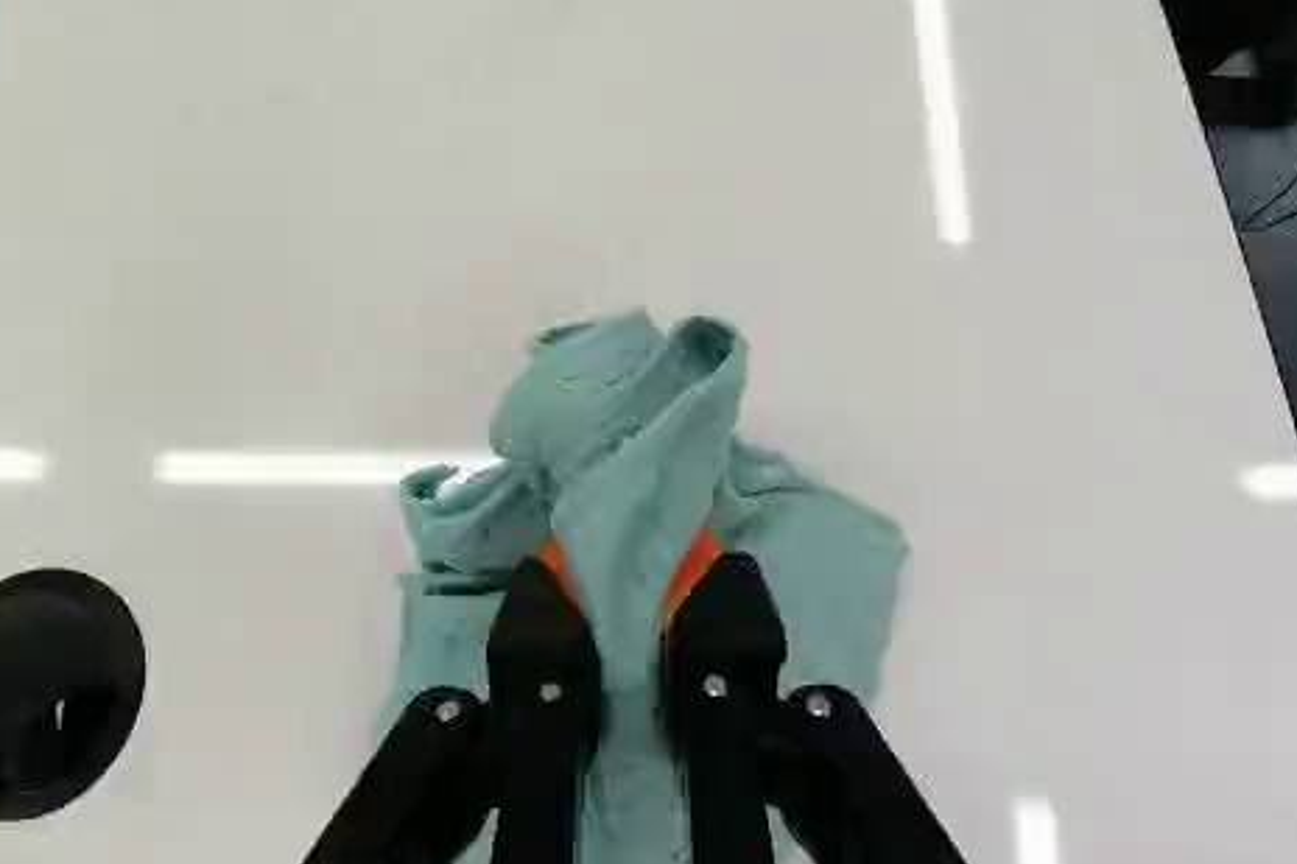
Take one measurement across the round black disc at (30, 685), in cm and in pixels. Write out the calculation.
True size ≈ 9.0 cm
Endpoints: (30, 571), (30, 817)
Size in the image = 817 - 571 = 246 px
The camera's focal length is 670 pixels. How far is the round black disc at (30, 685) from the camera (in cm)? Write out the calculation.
Distance from the camera = focal length × true size / size in the image = 670 × 9.0 / 246 = 24.5 cm
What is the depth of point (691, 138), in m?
0.31
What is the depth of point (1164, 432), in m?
0.27
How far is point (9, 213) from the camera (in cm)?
30.3
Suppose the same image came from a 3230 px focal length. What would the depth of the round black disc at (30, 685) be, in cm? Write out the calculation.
Distance from the camera = focal length × true size / size in the image = 3230 × 9.0 / 246 = 118.2 cm
